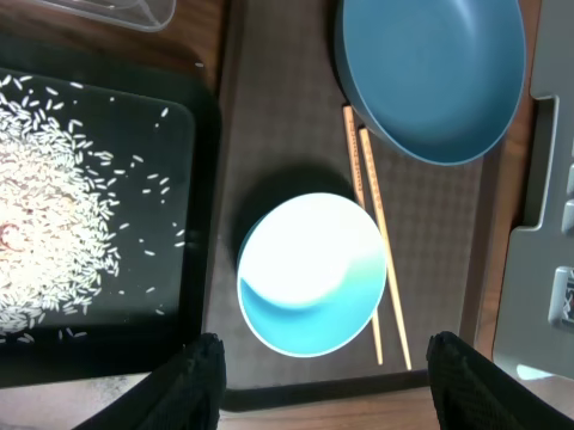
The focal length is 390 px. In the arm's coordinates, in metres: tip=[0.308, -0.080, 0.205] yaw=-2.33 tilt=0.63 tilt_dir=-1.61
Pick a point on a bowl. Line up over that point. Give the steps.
Bowl: pixel (311, 260)
Going straight down, the gripper lands at: (179, 245)
Offset right in the picture ≈ 0.104 m
Offset up in the picture ≈ -0.018 m
Picture right, in the arm's axes = (cos(yaw), sin(yaw)) = (cos(-2.33), sin(-2.33)) = (-0.688, -0.725)
Picture up, in the arm's axes = (-sin(yaw), cos(yaw)) = (0.725, -0.688)
Move = offset right * picture right + offset up * picture up = 0.104 * (-0.688, -0.725) + (-0.018) * (0.725, -0.688) = (-0.085, -0.063) m
Target = tip + move = (0.308, -0.080) + (-0.085, -0.063) = (0.223, -0.143) m
Length of the move = sqrt((-0.085)^2 + (-0.063)^2) = 0.106 m
Lined up already (within 0.02 m)? 0.106 >= 0.02, so no
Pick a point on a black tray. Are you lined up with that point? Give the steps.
Black tray: pixel (135, 338)
Going straight down, the gripper lands at: (179, 245)
Offset right in the picture ≈ -0.030 m
Offset up in the picture ≈ -0.064 m
Picture right, in the arm's axes = (cos(yaw), sin(yaw)) = (cos(-2.33), sin(-2.33)) = (-0.688, -0.725)
Picture up, in the arm's axes = (-sin(yaw), cos(yaw)) = (0.725, -0.688)
Move = offset right * picture right + offset up * picture up = -0.030 * (-0.688, -0.725) + (-0.064) * (0.725, -0.688) = (-0.026, 0.066) m
Target = tip + move = (0.308, -0.080) + (-0.026, 0.066) = (0.282, -0.014) m
Length of the move = sqrt((-0.026)^2 + 0.066^2) = 0.071 m
Lined up (within 0.02 m)? 0.071 >= 0.02, so no
